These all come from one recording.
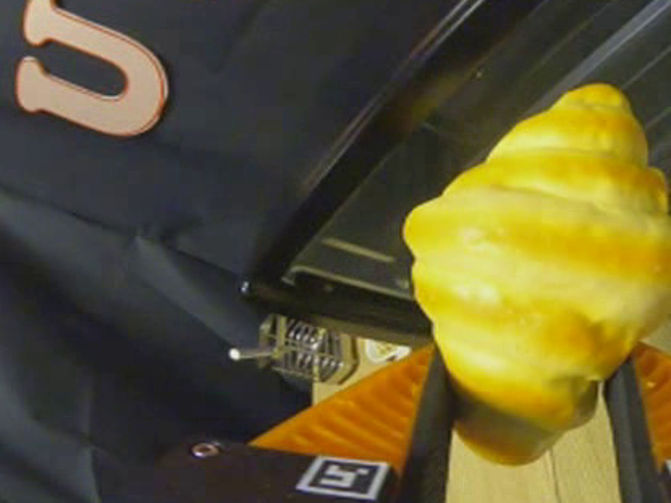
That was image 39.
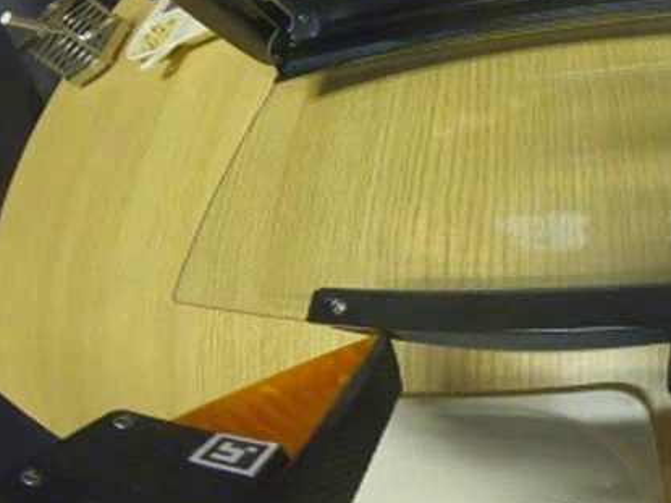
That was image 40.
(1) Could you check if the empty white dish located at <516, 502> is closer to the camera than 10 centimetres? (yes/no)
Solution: No
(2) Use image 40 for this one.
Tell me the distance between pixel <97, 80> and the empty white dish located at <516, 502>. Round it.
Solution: 58 centimetres
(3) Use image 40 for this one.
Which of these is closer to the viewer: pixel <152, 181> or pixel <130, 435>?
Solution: Pixel <130, 435>
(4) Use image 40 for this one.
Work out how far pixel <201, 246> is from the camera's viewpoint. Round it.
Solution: 32 centimetres
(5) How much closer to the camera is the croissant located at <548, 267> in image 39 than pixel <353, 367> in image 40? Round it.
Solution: 4 centimetres
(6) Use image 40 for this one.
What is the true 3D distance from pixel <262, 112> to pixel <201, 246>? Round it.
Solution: 10 centimetres
